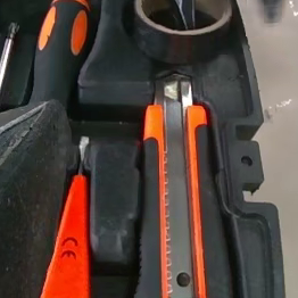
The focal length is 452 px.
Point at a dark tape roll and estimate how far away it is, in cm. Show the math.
Pixel: (189, 34)
Opposite edges: (135, 23), (232, 20)
Size in pixels = sqrt((232 - 135)^2 + (23 - 20)^2) = 97 px
Physical size ≈ 4.6 cm
Distance = focal length * physical size / size in pixels = 452 * 4.6 / 97 = 21.4 cm
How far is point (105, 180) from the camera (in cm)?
18.1
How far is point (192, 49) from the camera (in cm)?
21.3
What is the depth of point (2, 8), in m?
0.234
